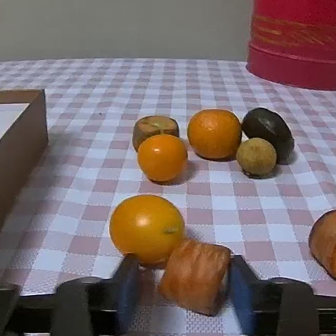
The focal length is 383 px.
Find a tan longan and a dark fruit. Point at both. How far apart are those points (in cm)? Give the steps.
Tan longan: at (256, 157), depth ≈ 23.9 cm
Dark fruit: at (268, 127), depth ≈ 25.2 cm
Gap across the image ≈ 2.4 cm
Depth gap = 25.2 − 23.9 = 1.3 cm
Distance = √(gap across the image² + depth gap²) = √(2.4² + 1.3²) = 2.7 cm
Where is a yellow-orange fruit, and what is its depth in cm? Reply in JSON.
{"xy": [147, 234], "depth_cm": 16.3}
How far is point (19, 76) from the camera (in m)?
0.454
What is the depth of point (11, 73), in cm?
47.0
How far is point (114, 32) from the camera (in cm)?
55.2
